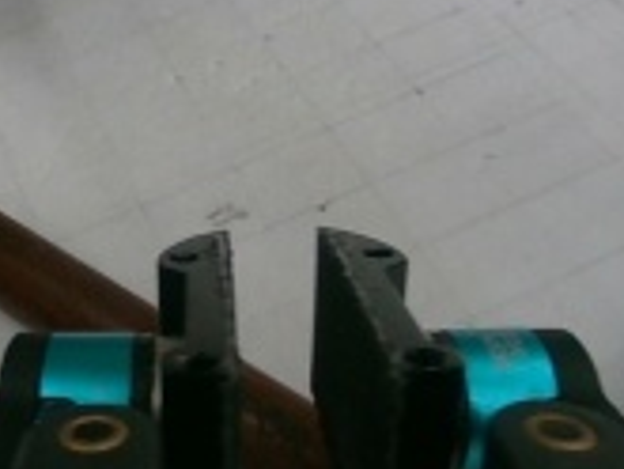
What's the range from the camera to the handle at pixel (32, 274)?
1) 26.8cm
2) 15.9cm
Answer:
2)
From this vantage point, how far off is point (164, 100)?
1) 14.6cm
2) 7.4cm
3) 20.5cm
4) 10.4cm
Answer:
3)
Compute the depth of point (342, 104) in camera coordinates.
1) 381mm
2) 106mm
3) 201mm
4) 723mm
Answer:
3)
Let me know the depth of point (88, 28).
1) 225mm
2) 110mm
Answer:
1)
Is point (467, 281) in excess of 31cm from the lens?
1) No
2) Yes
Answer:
1)
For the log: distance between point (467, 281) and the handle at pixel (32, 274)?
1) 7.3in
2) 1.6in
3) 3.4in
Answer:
3)
